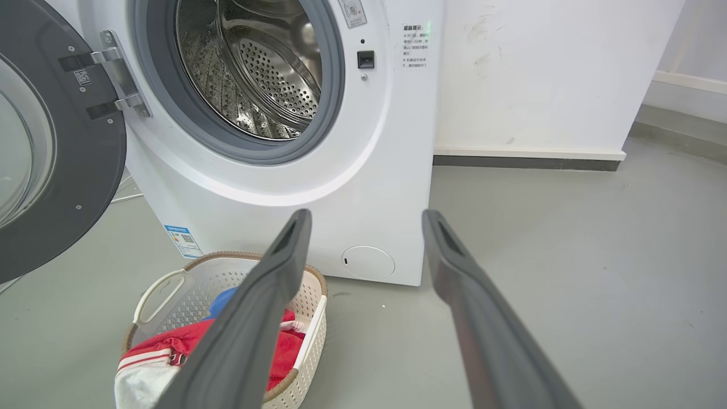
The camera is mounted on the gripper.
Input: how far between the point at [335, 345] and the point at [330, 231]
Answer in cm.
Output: Looks like 23 cm.
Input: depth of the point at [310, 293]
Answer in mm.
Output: Maybe 529 mm.
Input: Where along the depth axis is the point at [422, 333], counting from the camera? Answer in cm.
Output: Estimated at 57 cm.
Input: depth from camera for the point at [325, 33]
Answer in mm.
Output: The point at [325, 33] sits about 371 mm away.
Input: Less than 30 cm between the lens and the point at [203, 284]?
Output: No.
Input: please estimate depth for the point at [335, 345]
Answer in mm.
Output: 560 mm, roughly.
